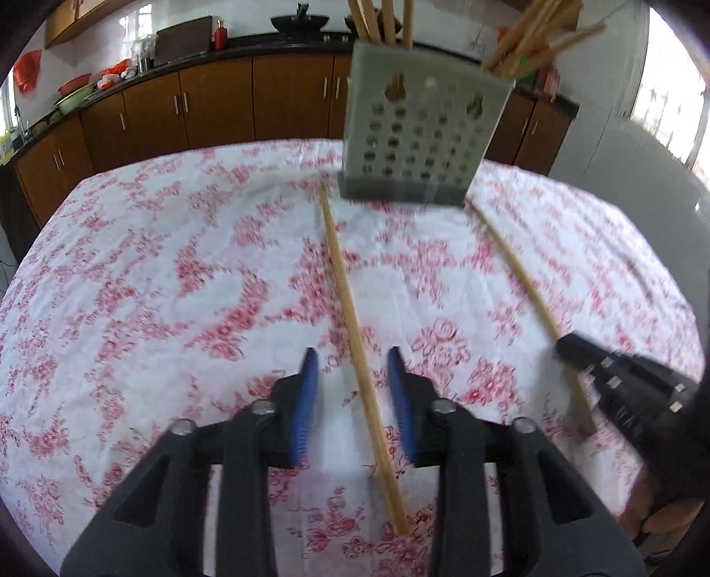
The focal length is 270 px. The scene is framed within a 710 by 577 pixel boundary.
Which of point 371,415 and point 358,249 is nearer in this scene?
point 371,415

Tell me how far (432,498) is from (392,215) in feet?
0.69

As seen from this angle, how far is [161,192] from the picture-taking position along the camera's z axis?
0.23 meters

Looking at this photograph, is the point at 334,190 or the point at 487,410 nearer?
the point at 487,410

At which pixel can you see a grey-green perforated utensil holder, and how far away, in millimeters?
(422,133), 188 millimeters

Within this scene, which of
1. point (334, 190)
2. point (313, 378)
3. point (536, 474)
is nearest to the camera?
point (536, 474)

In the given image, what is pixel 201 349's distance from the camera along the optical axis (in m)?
0.13

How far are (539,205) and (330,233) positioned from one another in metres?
0.30

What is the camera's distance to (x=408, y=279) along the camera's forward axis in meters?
0.18

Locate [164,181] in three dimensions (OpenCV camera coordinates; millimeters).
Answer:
(-215, -124, 239)

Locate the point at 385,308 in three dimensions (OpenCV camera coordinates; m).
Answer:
(0.019, 0.011, 0.165)

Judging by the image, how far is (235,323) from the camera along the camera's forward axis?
0.483 ft

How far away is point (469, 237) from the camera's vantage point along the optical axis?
22.2cm

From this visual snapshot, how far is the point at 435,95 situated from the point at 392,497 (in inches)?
9.88

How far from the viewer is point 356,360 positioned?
0.464ft

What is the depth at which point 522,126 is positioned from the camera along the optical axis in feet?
3.81

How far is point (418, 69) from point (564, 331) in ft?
0.74

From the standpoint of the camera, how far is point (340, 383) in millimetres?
133
